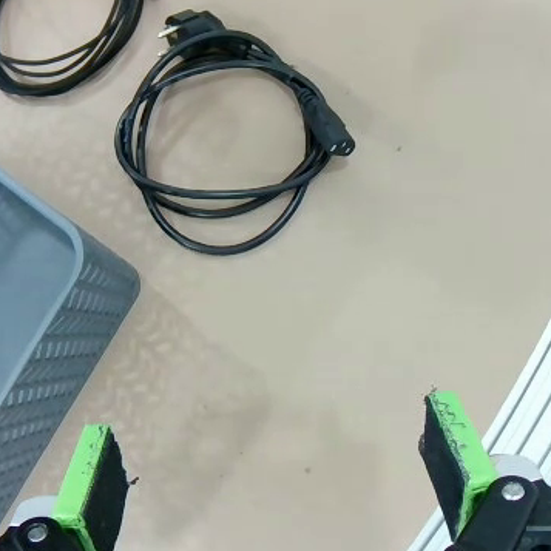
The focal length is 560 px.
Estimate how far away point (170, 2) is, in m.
0.443
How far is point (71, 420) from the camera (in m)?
0.399
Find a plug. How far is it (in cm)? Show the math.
Location: (326, 127)
Edges: (307, 97), (345, 155)
Size in pixels = √((345 - 307)² + (155 - 97)²) = 69 px
Physical size ≈ 4.9 cm
Distance from the camera = focal length · physical size / size in pixels = 560 · 4.9 / 69 = 39.8 cm
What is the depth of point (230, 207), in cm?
40.3
